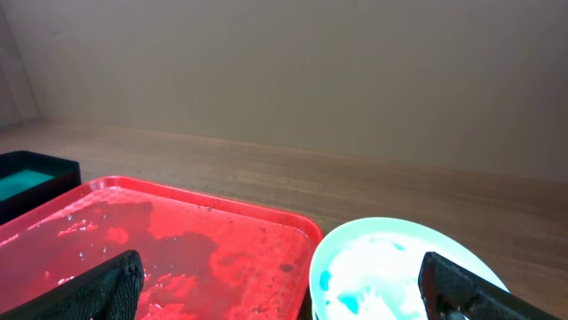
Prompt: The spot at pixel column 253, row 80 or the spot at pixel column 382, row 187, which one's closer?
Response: The spot at pixel column 382, row 187

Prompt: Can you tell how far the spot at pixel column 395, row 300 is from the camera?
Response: 0.285 m

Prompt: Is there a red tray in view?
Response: Yes

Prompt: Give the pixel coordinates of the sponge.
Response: Not in view

